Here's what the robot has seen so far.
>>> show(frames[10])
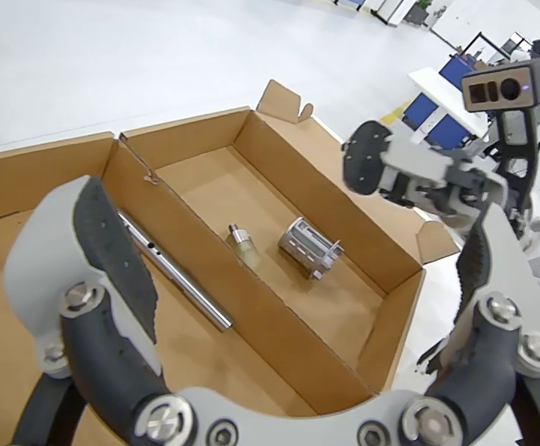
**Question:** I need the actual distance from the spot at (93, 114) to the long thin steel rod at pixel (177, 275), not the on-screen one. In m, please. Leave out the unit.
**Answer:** 1.30

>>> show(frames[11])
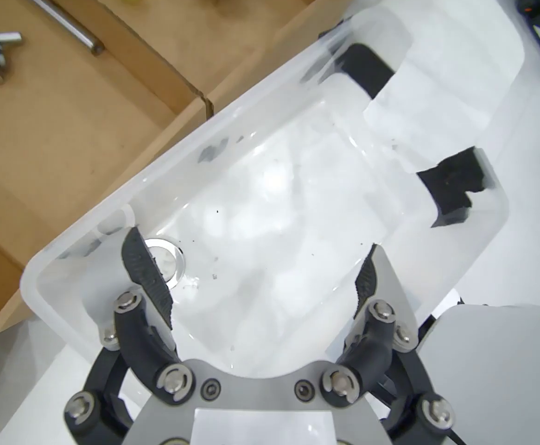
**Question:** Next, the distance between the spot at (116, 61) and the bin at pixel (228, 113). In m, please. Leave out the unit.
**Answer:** 0.15

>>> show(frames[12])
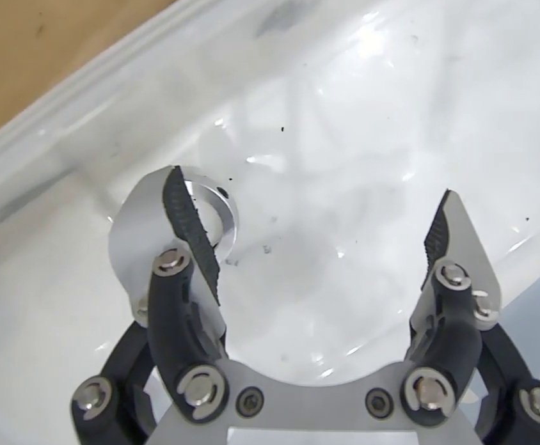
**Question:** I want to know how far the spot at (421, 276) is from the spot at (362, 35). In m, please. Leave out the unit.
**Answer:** 0.14

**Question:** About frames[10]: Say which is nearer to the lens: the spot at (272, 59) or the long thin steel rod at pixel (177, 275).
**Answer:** long thin steel rod at pixel (177, 275)

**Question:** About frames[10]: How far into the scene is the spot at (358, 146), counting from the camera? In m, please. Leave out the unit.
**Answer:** 0.27

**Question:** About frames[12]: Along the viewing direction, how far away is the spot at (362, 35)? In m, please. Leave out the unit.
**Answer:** 0.13

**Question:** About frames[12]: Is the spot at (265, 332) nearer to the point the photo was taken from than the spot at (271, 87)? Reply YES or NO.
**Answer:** NO

